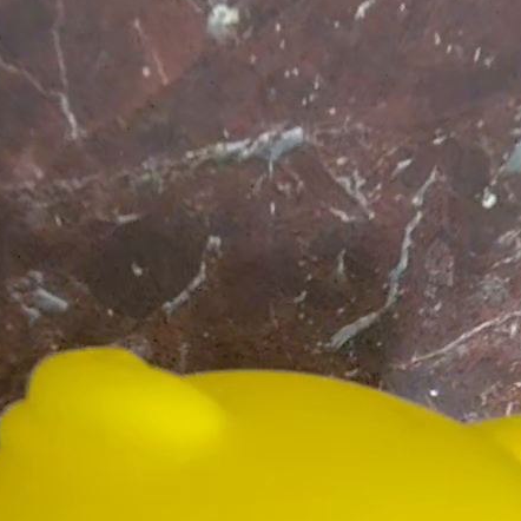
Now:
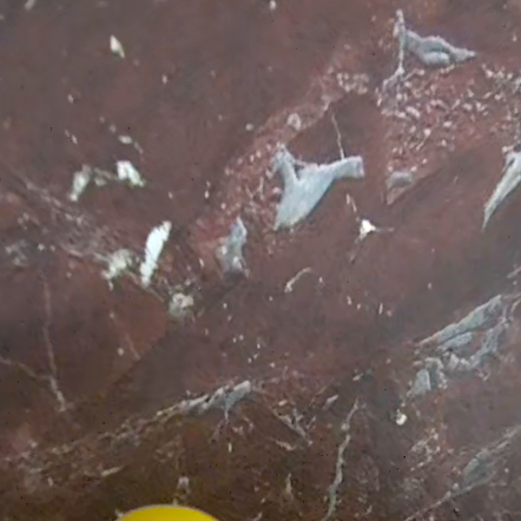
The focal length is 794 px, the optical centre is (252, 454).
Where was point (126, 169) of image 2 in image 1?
out of view
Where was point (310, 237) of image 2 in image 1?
out of view
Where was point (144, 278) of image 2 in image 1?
out of view
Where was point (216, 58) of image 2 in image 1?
out of view
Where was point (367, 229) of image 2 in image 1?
out of view
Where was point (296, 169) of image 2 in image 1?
out of view
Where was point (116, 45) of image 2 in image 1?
out of view
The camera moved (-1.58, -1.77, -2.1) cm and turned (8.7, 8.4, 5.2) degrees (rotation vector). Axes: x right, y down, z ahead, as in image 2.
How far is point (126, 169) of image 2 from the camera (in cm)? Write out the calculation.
In image 1: out of view, so can't triangulate
Depth by eye: about 15.3 cm
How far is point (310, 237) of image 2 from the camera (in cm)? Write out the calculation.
In image 1: out of view, so can't triangulate
Depth by eye: about 17.3 cm
